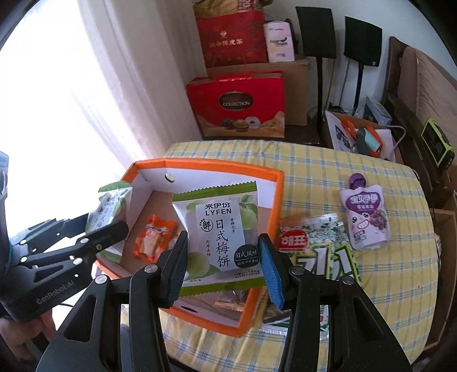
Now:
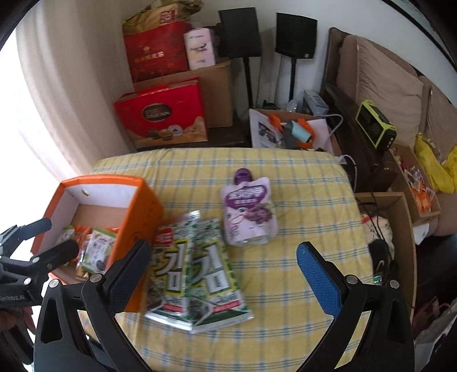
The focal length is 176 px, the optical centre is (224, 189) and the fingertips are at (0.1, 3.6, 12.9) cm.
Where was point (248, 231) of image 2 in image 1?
[374, 236]
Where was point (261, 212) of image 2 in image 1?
[380, 218]
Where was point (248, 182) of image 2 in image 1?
[364, 187]
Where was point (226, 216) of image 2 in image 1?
[351, 220]
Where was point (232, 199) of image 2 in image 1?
[354, 204]
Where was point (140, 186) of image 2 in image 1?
[279, 179]
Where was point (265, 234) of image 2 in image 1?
[385, 240]
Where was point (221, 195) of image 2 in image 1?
[341, 198]
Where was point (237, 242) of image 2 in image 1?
[363, 246]
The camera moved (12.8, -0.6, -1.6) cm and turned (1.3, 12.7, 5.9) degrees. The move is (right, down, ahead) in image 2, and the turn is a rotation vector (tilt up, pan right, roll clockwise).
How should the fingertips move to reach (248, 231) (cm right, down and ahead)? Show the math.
Same point in image 1: (374, 236)
Lens distortion: too large to triangulate
Estimated depth ≈ 21.1 cm
Right of the camera ≈ 3.0 cm
Down from the camera ≈ 5.2 cm
Offset = (right, down, depth) − fingertips = (3.0, 5.2, 21.1) − (0.1, 3.6, 12.9) = (2.9, 1.6, 8.2) cm
Would the fingertips close on that exact spot? no
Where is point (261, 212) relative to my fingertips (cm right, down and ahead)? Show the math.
Same point in image 1: (380, 218)
Lens distortion: too large to triangulate
Estimated depth ≈ 22.9 cm
Right of the camera ≈ 5.0 cm
Down from the camera ≈ 3.0 cm
Offset = (right, down, depth) − fingertips = (5.0, 3.0, 22.9) − (0.1, 3.6, 12.9) = (4.9, -0.6, 10.0) cm
Would the fingertips close on that exact spot? no
